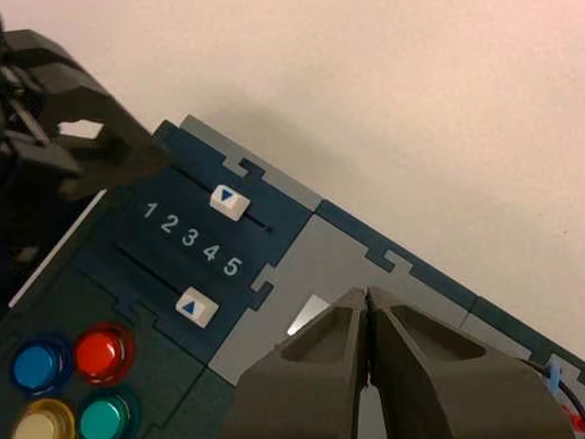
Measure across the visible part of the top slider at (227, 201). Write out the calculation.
Actual span ≈ 1.9 cm
Opposite edges: (213, 191), (243, 212)
Apparent span = √((243 − 213)² + (212 − 191)²) = 37 px
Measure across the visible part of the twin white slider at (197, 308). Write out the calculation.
Actual span ≈ 1.9 cm
Opposite edges: (181, 296), (211, 318)
Apparent span = √((211 − 181)² + (318 − 296)²) = 37 px
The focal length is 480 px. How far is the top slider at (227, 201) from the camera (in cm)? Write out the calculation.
Depth = focal length × actual span ÷ apparent span = 480 × 1.9 ÷ 37 = 24.6 cm
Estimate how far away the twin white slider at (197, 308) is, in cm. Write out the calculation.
Depth = focal length × actual span ÷ apparent span = 480 × 1.9 ÷ 37 = 24.6 cm
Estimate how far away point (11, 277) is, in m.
0.276
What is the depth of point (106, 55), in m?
0.404
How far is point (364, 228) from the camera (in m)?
0.265
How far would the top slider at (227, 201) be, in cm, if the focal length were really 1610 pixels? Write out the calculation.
Depth = focal length × actual span ÷ apparent span = 1610 × 1.9 ÷ 37 = 82.7 cm
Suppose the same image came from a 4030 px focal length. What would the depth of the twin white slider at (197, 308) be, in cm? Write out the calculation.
Depth = focal length × actual span ÷ apparent span = 4030 × 1.9 ÷ 37 = 206.9 cm
